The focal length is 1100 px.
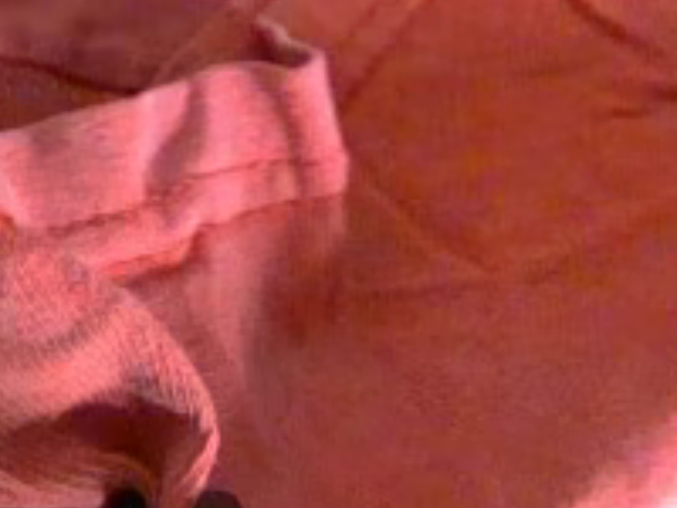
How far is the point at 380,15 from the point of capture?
22.7 cm

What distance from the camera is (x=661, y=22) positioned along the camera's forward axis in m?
0.24

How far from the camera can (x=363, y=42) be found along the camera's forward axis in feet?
0.75

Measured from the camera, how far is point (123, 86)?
8.36 inches

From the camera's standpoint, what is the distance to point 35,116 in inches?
8.14

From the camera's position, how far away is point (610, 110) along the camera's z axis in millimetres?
241
